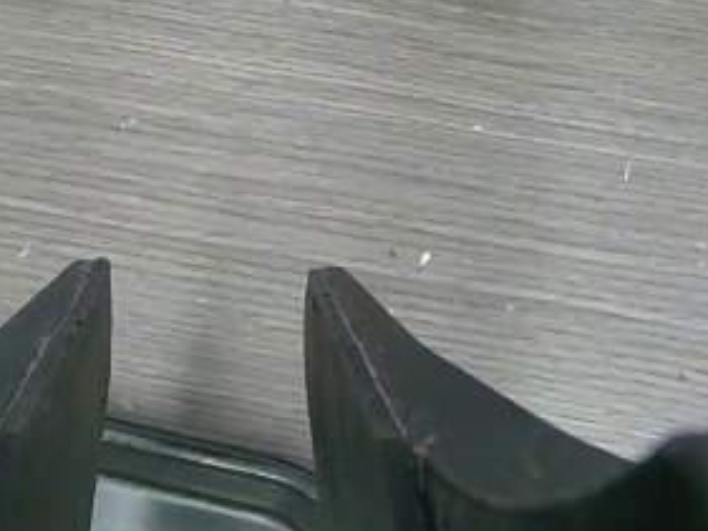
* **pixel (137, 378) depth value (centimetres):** 27.0
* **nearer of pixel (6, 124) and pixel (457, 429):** pixel (457, 429)
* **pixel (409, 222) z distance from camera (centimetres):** 28.4
